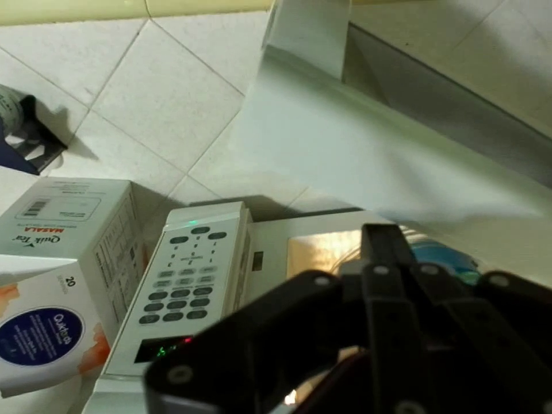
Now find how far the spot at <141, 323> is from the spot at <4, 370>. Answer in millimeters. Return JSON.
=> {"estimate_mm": 155}
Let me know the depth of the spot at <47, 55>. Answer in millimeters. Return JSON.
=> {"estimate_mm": 397}
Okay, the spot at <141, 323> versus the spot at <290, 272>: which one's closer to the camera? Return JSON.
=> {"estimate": "spot at <141, 323>"}
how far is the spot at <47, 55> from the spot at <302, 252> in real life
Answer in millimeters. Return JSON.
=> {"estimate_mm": 305}
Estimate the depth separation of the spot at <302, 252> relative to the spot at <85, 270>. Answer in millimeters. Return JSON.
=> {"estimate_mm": 76}
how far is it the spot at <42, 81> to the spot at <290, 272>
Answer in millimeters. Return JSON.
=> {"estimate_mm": 297}
